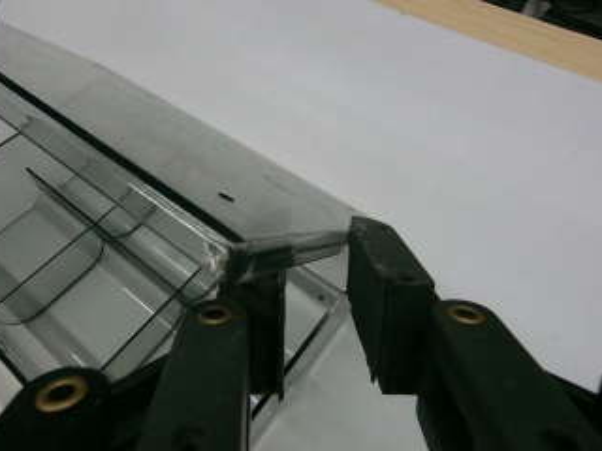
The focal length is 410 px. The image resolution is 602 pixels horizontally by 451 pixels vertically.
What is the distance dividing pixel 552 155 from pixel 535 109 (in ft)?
0.132

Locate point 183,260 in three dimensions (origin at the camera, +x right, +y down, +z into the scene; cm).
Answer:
(-6.2, 1.8, 21.3)

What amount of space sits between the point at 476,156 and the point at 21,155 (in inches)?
10.25

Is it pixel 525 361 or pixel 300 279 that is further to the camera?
pixel 300 279

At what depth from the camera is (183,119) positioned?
0.272 metres

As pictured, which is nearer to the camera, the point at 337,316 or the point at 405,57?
the point at 337,316

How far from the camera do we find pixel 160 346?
0.617ft

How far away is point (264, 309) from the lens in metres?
0.080

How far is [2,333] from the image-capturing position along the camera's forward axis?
190mm

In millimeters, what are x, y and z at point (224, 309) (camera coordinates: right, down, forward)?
(-14, 15, 74)

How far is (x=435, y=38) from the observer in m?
0.326

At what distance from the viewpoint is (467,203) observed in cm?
23.8

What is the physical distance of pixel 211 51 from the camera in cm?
31.4

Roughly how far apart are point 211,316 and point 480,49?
0.326 metres

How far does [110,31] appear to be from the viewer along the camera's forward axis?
329mm

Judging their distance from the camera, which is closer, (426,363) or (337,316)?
(426,363)

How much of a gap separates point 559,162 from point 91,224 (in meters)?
0.272

